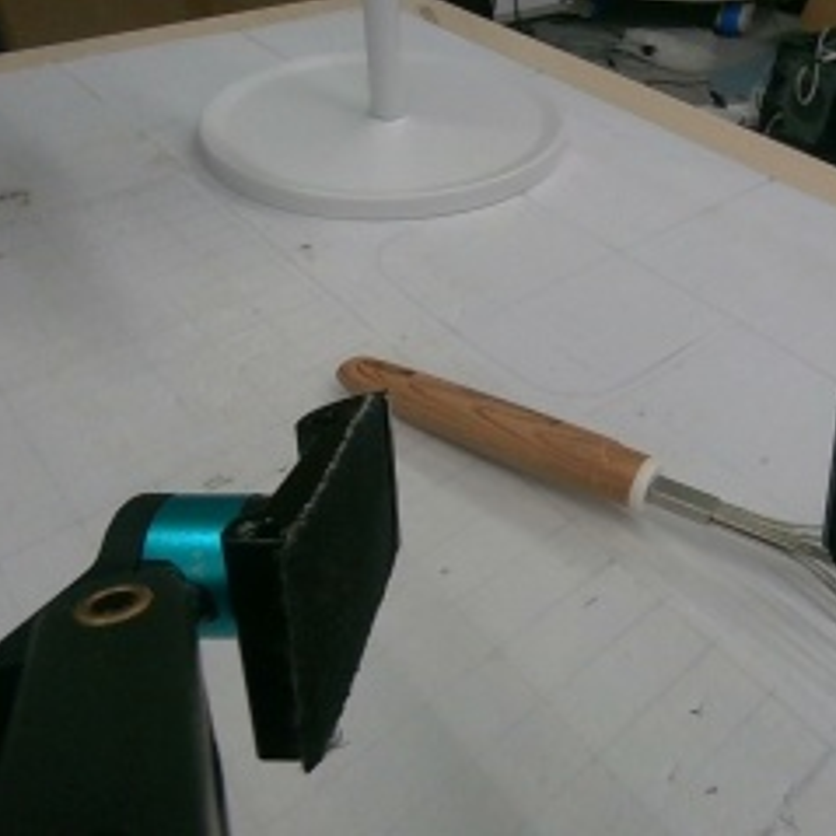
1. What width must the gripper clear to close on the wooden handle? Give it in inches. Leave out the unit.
0.7
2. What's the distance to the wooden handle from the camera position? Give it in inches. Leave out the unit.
9.6
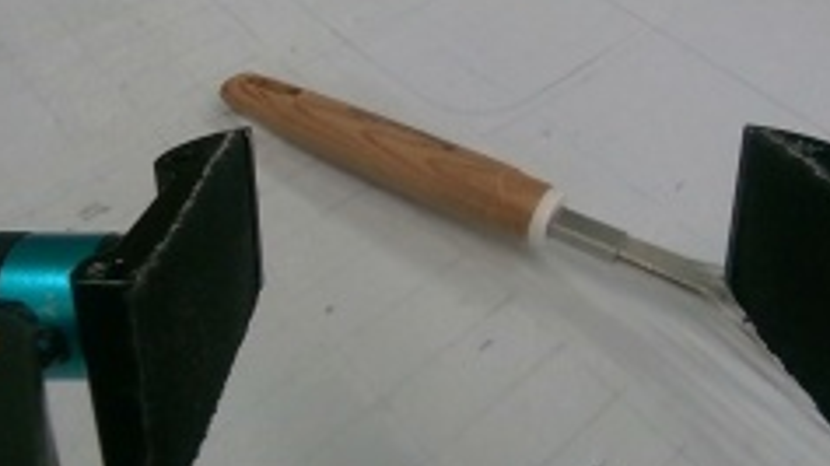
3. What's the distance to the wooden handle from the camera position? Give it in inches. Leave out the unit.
8.8
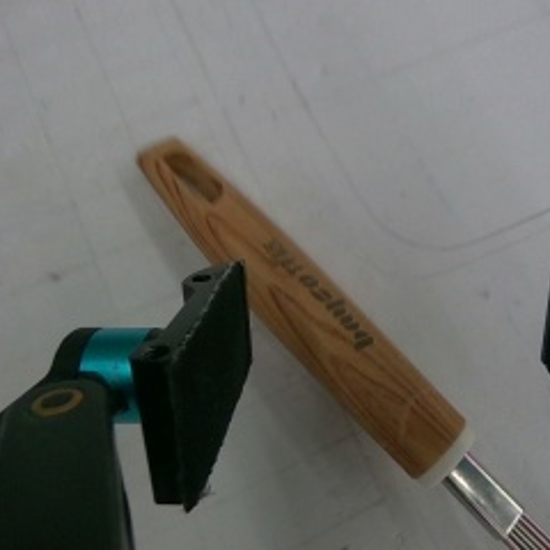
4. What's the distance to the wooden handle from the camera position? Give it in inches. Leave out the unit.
5.0
